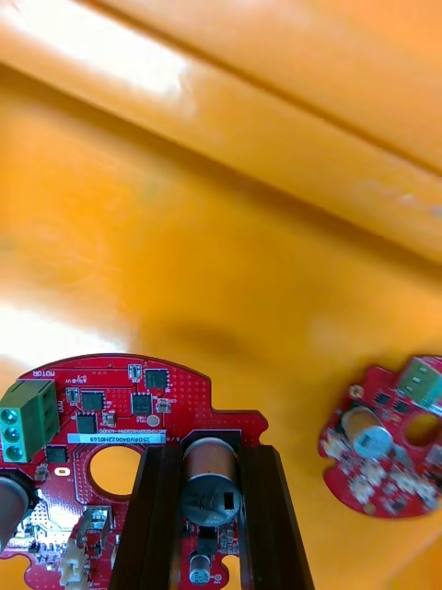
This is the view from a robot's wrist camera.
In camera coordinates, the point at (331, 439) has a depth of sixteen centimetres.
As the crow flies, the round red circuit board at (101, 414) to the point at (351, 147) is ten centimetres.
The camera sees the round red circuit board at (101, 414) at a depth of eleven centimetres.
